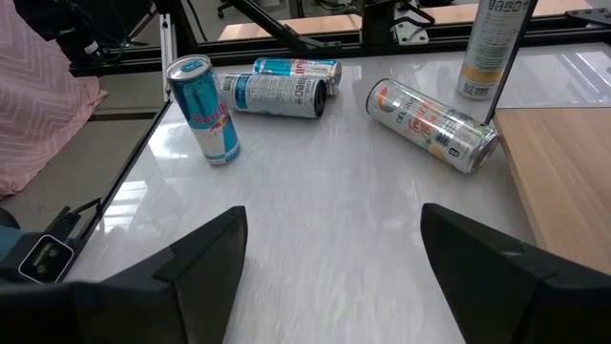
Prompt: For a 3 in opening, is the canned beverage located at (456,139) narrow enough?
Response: yep

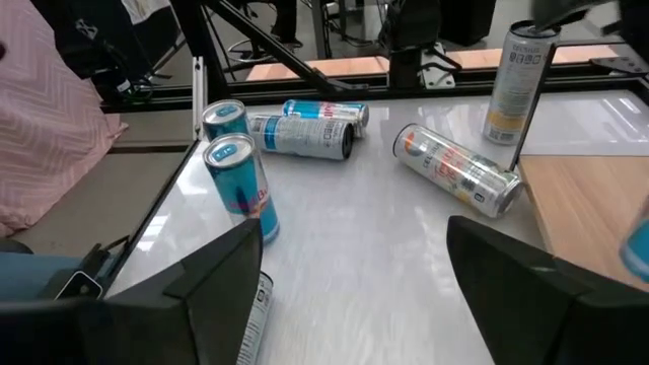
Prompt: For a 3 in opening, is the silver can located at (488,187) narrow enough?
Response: yep

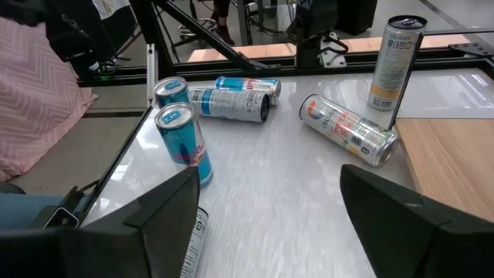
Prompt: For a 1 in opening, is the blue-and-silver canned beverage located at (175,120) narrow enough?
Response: nope

